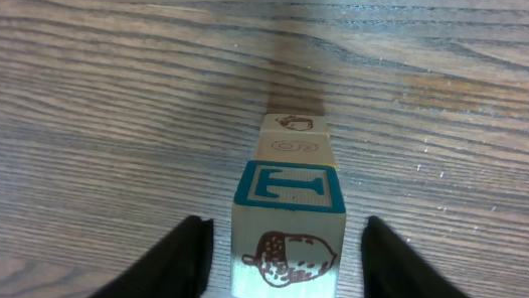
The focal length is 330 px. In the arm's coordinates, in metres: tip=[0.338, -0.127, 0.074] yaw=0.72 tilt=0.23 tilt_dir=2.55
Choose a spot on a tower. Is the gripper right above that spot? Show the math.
Tower: pixel (287, 188)
Going straight down, the gripper lands at: (272, 235)
Offset right in the picture ~ 0.003 m
Offset up in the picture ~ 0.013 m
Picture right, in the arm's axes = (cos(yaw), sin(yaw)) = (cos(0.72), sin(0.72)) = (0.752, 0.659)
Picture up, in the arm's axes = (-sin(yaw), cos(yaw)) = (-0.659, 0.752)
Move = offset right * picture right + offset up * picture up = 0.003 * (0.752, 0.659) + 0.013 * (-0.659, 0.752) = (-0.006, 0.012) m
Goal = tip + move = (0.338, -0.127) + (-0.006, 0.012) = (0.332, -0.115) m
Distance to move = sqrt((-0.006)**2 + 0.012**2) = 0.013 m
Lined up (within 0.02 m)? 0.013 < 0.02, so yes
